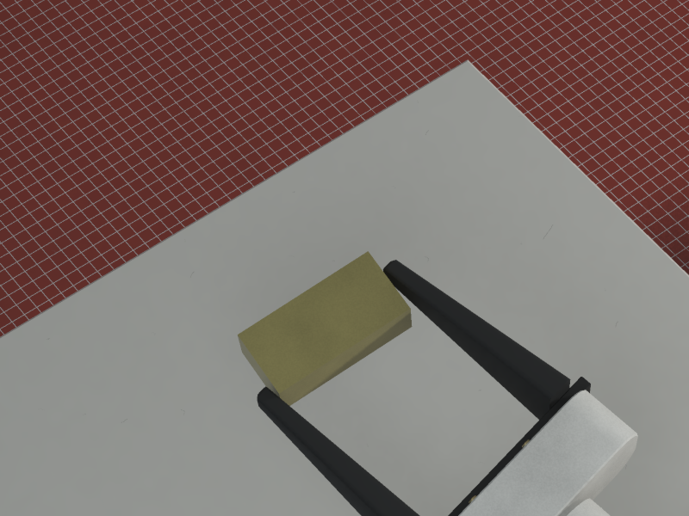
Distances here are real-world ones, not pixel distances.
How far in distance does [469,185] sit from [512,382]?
264 mm

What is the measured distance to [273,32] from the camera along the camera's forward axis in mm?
2516

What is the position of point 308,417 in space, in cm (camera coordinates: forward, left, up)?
(123.0, 1.8, -8.1)

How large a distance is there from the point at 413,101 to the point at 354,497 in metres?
0.360

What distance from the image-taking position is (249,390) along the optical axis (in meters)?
1.239

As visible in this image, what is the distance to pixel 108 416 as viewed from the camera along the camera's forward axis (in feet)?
4.030

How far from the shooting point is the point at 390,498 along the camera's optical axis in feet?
3.399

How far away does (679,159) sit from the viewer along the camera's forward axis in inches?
95.59

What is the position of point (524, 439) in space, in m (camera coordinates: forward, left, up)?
(1.054, -0.078, -0.080)

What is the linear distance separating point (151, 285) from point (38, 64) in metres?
1.248

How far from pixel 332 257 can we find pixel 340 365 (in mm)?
211

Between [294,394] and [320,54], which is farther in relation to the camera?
[320,54]

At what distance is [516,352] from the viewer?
1.059 meters

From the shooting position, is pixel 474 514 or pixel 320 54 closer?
pixel 474 514

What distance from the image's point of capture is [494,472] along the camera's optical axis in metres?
1.049

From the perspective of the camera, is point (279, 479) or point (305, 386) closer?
point (305, 386)

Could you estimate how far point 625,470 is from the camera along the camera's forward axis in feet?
3.986

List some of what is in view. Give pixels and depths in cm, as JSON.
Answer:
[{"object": "block", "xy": [325, 329], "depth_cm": 107.4}]
